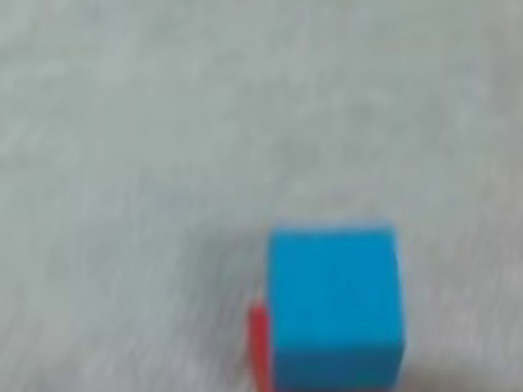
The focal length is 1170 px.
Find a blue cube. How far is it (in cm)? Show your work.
Pixel: (332, 279)
Edges: (269, 313), (402, 309)
Size in pixels = √((402 - 269)² + (313 - 309)²) = 133 px
True size ≈ 3.9 cm
Depth = focal length × true size / size in pixels = 1170 × 3.9 / 133 = 34.3 cm
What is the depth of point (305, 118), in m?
0.475
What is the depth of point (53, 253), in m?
0.444
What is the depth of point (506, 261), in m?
0.444
